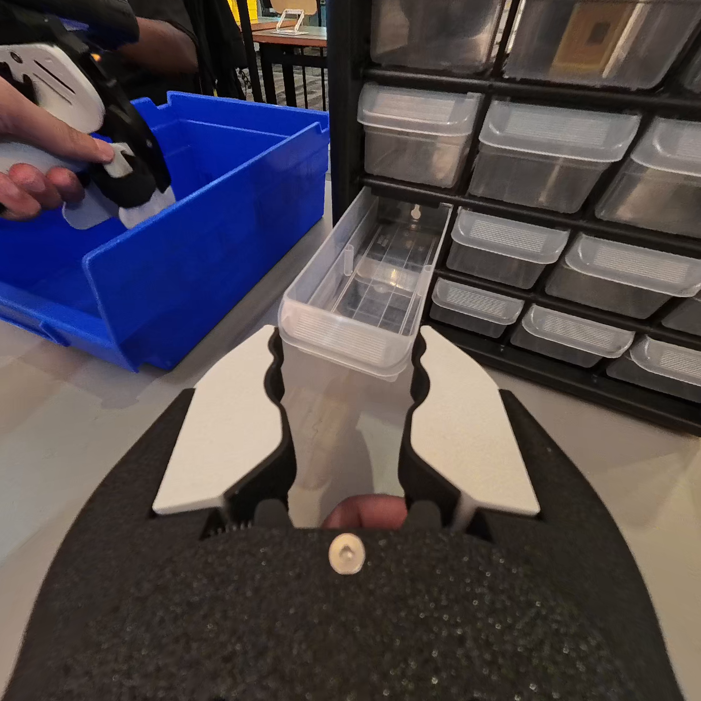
- What's the z-distance of point column 94, row 270 from the camera (centimeters)? Return JSON.
- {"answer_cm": 13.9}
- Range to point column 65, row 58 (centimeters)? Return JSON.
- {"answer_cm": 18.3}
- Quick one: depth of point column 132, row 292 (centimeters)? Return JSON.
- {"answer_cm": 16.3}
- please estimate depth for point column 521, row 393
Measure in centimeters. Return JSON.
- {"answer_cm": 21.1}
